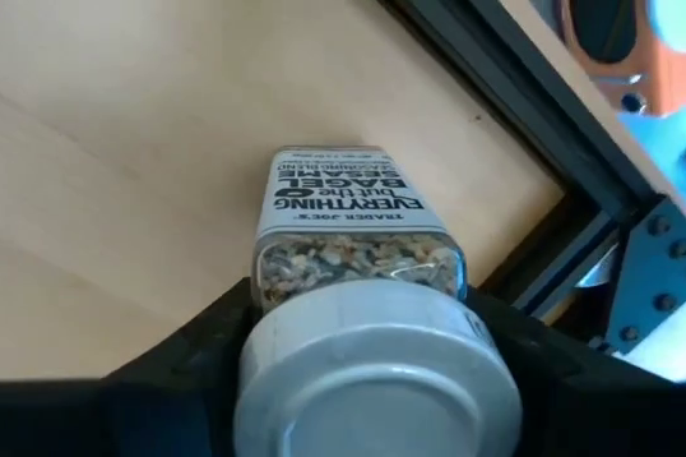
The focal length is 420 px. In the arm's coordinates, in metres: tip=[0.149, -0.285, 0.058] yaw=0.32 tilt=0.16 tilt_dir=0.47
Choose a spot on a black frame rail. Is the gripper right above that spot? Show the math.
Black frame rail: pixel (508, 77)
Spot straight below the gripper: (342, 301)
Offset right in the picture ≈ 0.067 m
Offset up in the picture ≈ 0.057 m
Picture right, in the arm's axes = (cos(yaw), sin(yaw)) = (cos(0.32), sin(0.32)) = (0.949, 0.315)
Picture up, in the arm's axes = (-sin(yaw), cos(yaw)) = (-0.315, 0.949)
Move = offset right · picture right + offset up · picture up = 0.067 · (0.949, 0.315) + 0.057 · (-0.315, 0.949) = (0.046, 0.075) m
New position = tip + move = (0.149, -0.285) + (0.046, 0.075) = (0.195, -0.210) m
Distance to move = √(0.046² + 0.075²) = 0.088 m
Lined up (within 0.02 m)? 0.088 ≥ 0.02, so no
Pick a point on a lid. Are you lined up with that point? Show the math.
Lid: pixel (375, 370)
Spot straight below the gripper: (342, 301)
Offset right in the picture ≈ -0.008 m (as if seen from straight overhead; perspective puts the point's pixel right of the landing spot)
Offset up in the picture ≈ 0.015 m (as if seen from straight overhead; perspective puts the point's pixel below the landing spot)
Picture right, in the arm's axes = (cos(yaw), sin(yaw)) = (cos(0.32), sin(0.32)) = (0.949, 0.315)
Picture up, in the arm's axes = (-sin(yaw), cos(yaw)) = (-0.315, 0.949)
Move = offset right · picture right + offset up · picture up = -0.008 · (0.949, 0.315) + 0.015 · (-0.315, 0.949) = (-0.012, 0.012) m
New position = tip + move = (0.149, -0.285) + (-0.012, 0.012) = (0.137, -0.273) m
Distance to move = √((-0.012)² + 0.012²) = 0.017 m
Lined up (within 0.02 m)? 0.017 < 0.02, so yes
